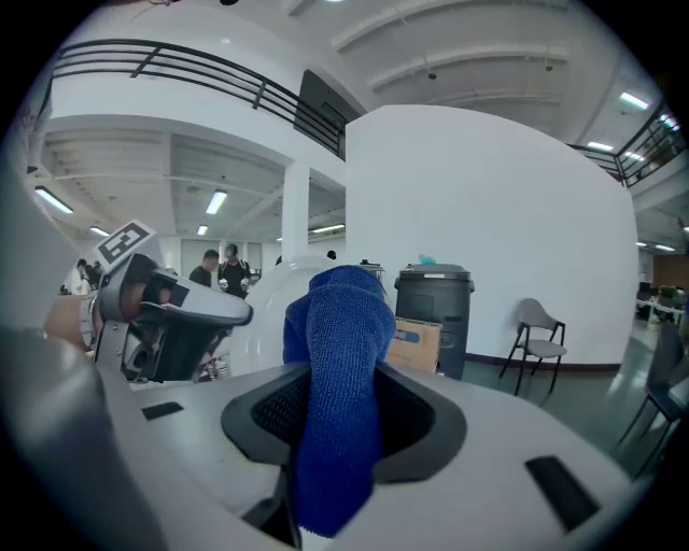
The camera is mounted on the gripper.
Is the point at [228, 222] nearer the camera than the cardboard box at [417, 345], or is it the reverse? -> The cardboard box at [417, 345]
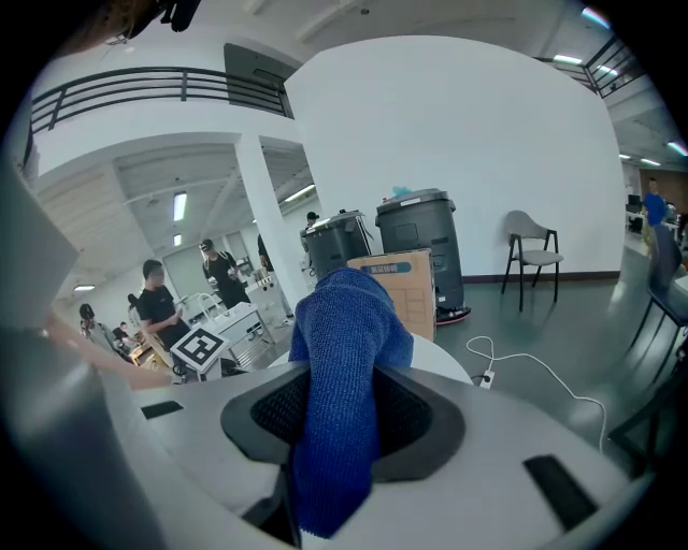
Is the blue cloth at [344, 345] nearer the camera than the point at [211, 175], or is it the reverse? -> The blue cloth at [344, 345]
